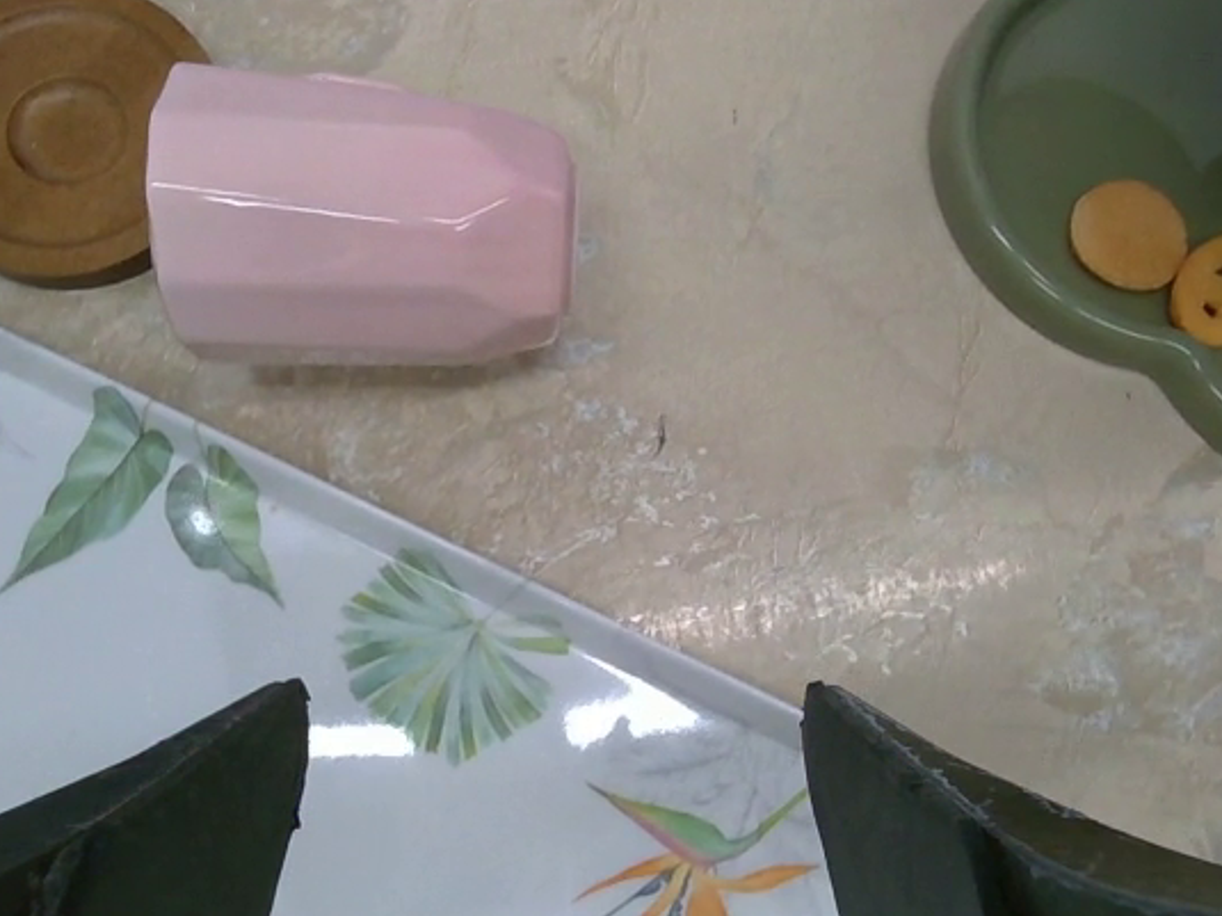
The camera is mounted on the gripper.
Quick check: the pink faceted cup wider than 110mm?
No.
How far from the round brown wooden saucer near (x=51, y=138) is the pink faceted cup near (x=362, y=215) in millimetres? A rough figure will do.
156
how long is the pink faceted cup
I need it in millimetres. A rough figure will do.
112
What's the camera depth reading for the leaf-patterned white tray in millimetres? A rough figure will do.
282
